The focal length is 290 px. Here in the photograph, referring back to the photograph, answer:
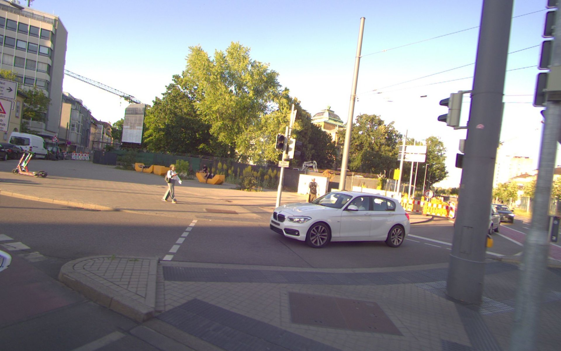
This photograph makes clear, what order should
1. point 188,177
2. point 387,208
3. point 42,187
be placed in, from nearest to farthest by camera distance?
point 387,208
point 42,187
point 188,177

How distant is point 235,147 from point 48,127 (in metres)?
44.7

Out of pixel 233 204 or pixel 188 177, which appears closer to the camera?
pixel 233 204

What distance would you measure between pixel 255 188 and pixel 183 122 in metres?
31.2

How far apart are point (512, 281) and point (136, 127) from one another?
49.9m

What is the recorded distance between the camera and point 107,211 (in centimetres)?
905

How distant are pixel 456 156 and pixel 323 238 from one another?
11.2 ft

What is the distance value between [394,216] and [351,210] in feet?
5.29

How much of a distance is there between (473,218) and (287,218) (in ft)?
13.2

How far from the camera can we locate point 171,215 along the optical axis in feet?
31.9

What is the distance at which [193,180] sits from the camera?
30.5 m

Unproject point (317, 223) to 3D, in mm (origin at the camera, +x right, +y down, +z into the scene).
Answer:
(853, 930, 6926)

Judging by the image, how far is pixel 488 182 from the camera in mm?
4397

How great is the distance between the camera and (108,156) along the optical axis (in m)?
38.2

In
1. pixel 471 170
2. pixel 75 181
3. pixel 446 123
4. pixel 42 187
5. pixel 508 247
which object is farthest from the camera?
pixel 75 181

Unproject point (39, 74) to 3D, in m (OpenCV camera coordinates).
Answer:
(-49.19, -21.30, 58.55)

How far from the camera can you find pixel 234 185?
100 feet

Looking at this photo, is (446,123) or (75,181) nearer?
(446,123)

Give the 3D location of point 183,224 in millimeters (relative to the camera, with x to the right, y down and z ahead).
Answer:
(-2849, 1158, 8399)

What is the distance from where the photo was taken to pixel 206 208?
12329 mm

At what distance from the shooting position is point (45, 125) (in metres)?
60.9

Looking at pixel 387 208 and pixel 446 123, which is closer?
pixel 446 123

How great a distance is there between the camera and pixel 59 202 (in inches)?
361
